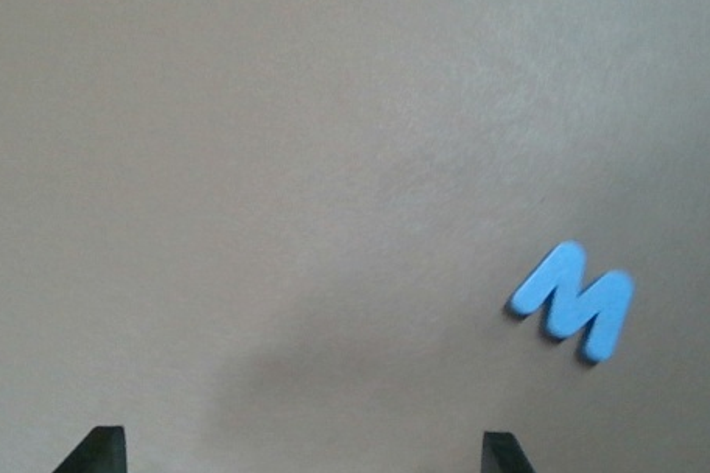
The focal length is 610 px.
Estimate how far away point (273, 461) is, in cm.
20.8
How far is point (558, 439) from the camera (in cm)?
20.9
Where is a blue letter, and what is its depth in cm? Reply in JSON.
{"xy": [598, 308], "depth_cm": 21.1}
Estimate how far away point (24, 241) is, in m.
0.225
